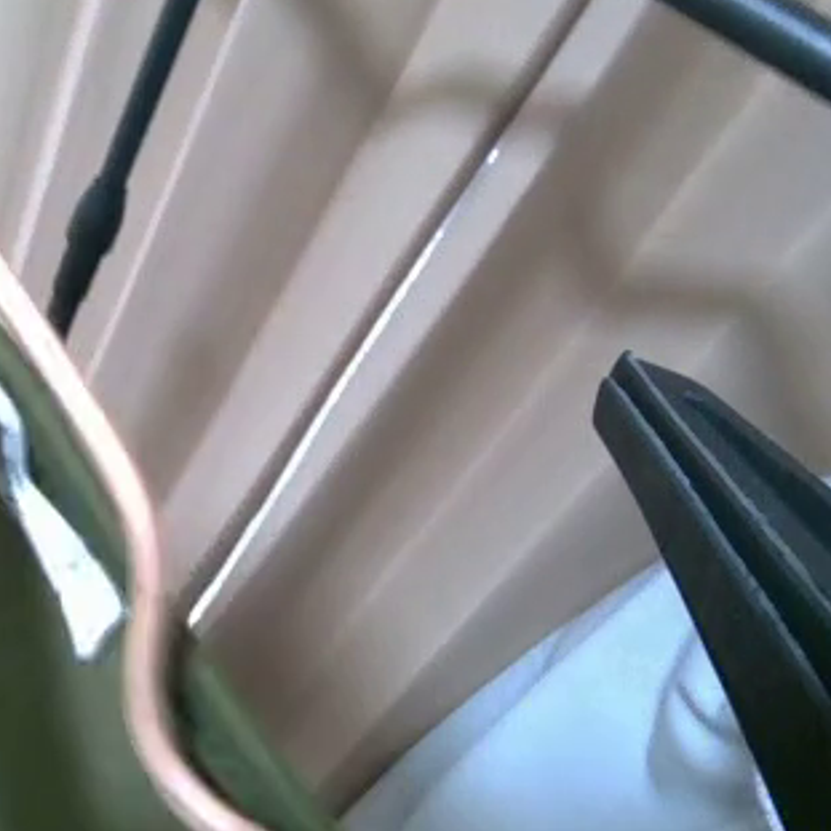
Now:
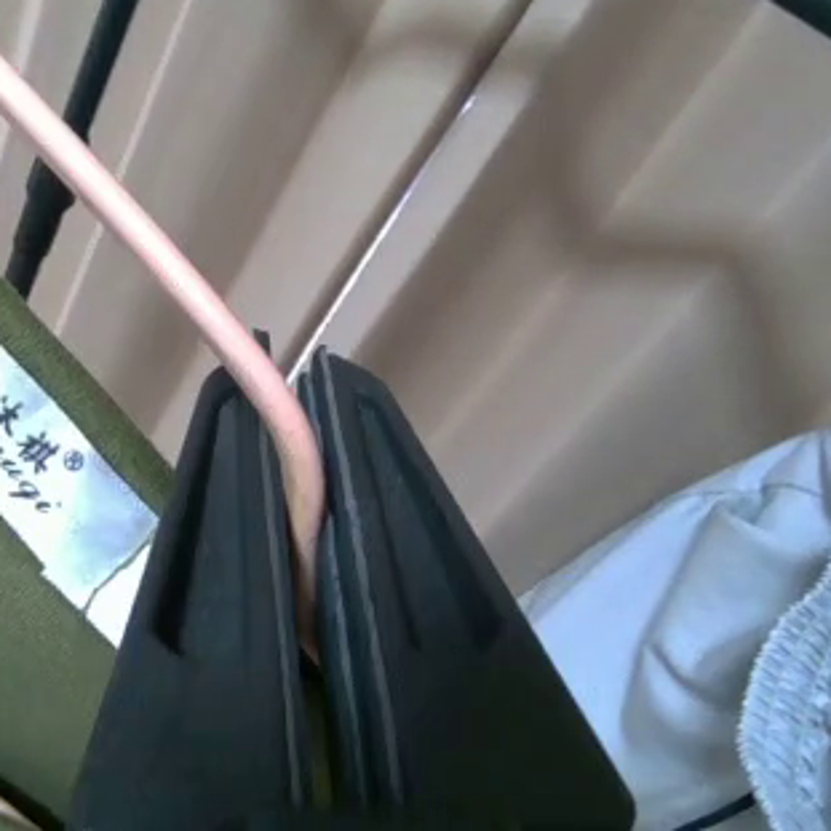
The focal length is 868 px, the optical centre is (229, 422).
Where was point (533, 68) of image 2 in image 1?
[554, 123]
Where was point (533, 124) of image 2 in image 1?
[553, 178]
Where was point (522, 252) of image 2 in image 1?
[544, 301]
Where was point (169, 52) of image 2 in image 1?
[202, 109]
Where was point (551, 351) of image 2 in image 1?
[574, 396]
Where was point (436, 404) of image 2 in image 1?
[462, 448]
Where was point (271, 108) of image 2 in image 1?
[299, 162]
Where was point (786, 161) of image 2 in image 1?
[801, 215]
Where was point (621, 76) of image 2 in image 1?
[638, 133]
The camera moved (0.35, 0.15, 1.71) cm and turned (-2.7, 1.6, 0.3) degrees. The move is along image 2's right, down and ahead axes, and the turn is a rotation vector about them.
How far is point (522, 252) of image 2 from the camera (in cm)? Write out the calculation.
Same point in image 1: (544, 301)
Lens distortion: small
With the camera's turn undone = (544, 301) rotated by (2.7, -1.6, -0.3) degrees = (518, 259)
Parallax in y = 259 - 252 = 7 px, too small to triangulate
Depth by eye ≈ 54.5 cm
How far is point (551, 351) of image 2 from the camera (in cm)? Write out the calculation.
Same point in image 1: (574, 396)
Lens distortion: small
With the camera's turn undone = (574, 396) rotated by (2.7, -1.6, -0.3) degrees = (547, 354)
Parallax in x = 547 - 551 = -4 px, too small to triangulate
Depth by eye ≈ 55.1 cm
